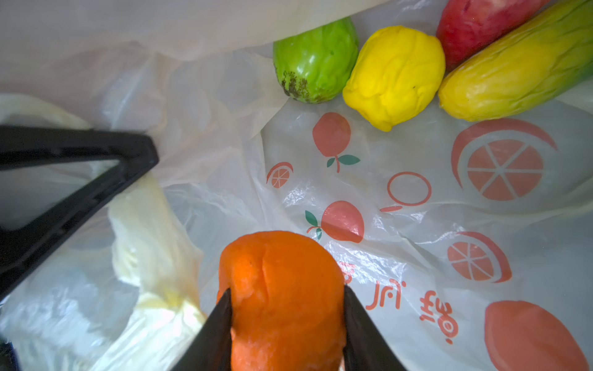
the yellow fruit at pixel (x=392, y=85) - width: 6.1 cm.
the orange fruit at pixel (x=281, y=273) depth estimate: 8.0 cm.
distance camera to the yellow fruit at pixel (x=392, y=85): 14.6 cm.
